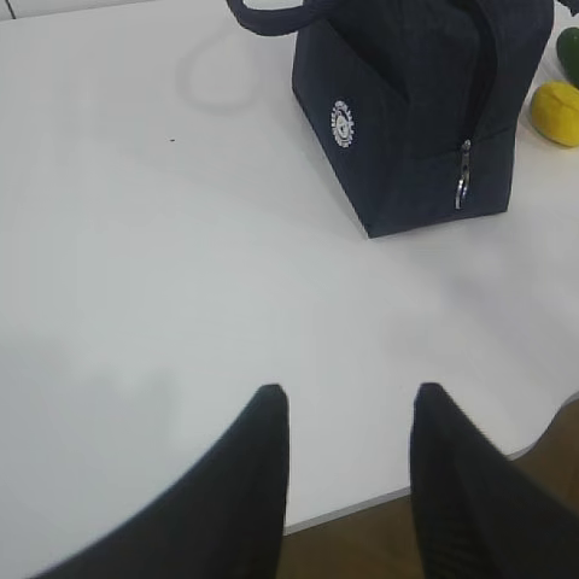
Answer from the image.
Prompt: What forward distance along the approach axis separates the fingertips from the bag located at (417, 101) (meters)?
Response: About 0.288 m.

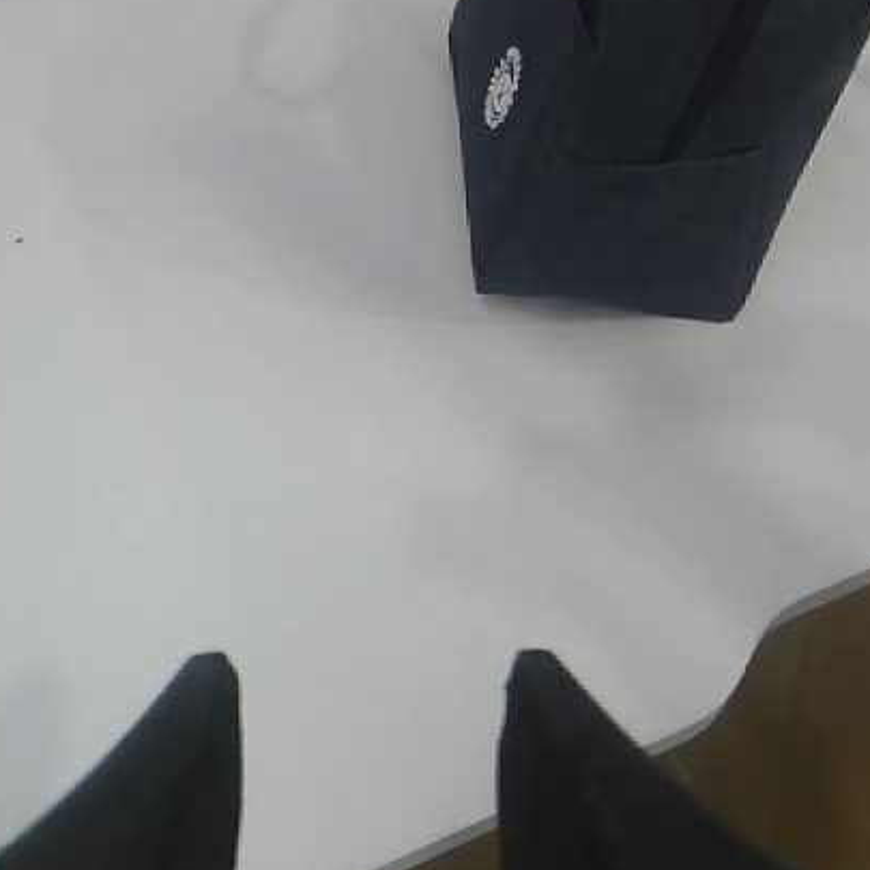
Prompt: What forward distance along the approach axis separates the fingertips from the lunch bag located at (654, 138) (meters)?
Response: About 0.320 m.

